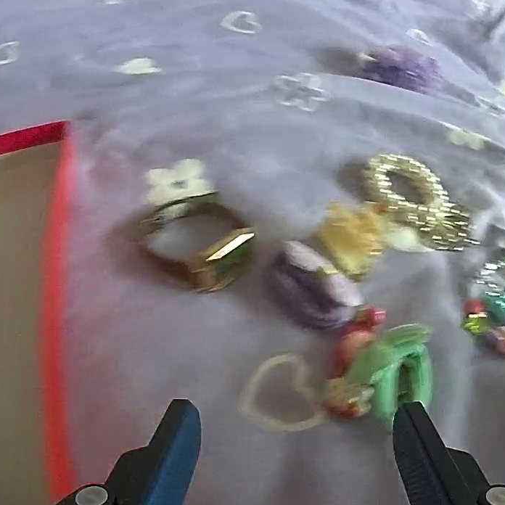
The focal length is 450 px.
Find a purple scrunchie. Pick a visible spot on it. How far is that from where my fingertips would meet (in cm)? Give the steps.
Where the fingertips would meet: at (295, 414), depth ~ 13.1 cm
Purple scrunchie: at (302, 280), depth ~ 22.5 cm
Ahead = object depth - fingertip depth = 22.5 - 13.1 = 9.4 cm
Right of the fingertips ~ 0.3 cm
Down from the fingertips ~ -4.4 cm
Total distance = sqrt(ahead**2 + right**2 + down**2) = sqrt(9.4**2 + 0.3**2 + (-4.4)**2) = 10.4 cm
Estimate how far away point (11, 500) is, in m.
0.140
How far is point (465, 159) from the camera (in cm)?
32.9
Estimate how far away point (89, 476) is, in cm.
15.5
